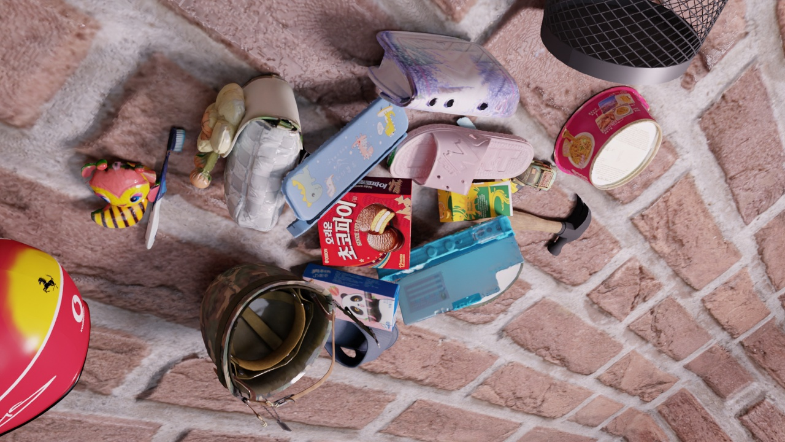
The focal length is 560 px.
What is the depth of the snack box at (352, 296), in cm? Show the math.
Opposite edges: (302, 276), (398, 300)
True size across the view: about 15.9 cm
Apparent size = sqrt((398 - 302)^2 + (300 - 276)^2) = 99 px
Depth = focal length * true size / apparent size = 560 * 15.9 / 99 = 89.9 cm
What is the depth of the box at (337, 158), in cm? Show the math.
Opposite edges: (287, 227), (406, 115)
True size across the view: about 20.5 cm
Apparent size = sqrt((406 - 287)^2 + (227 - 115)^2) = 163 px
Depth = focal length * true size / apparent size = 560 * 20.5 / 163 = 70.4 cm
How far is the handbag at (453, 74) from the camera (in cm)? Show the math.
Opposite edges: (368, 69), (517, 85)
True size across the view: about 18.3 cm
Apparent size = sqrt((517 - 368)^2 + (85 - 69)^2) = 150 px
Depth = focal length * true size / apparent size = 560 * 18.3 / 150 = 68.3 cm
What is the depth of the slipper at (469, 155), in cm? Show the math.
Opposite edges: (397, 146), (527, 168)
True size across the view: about 19.6 cm
Apparent size = sqrt((527 - 397)^2 + (168 - 146)^2) = 132 px
Depth = focal length * true size / apparent size = 560 * 19.6 / 132 = 83.2 cm
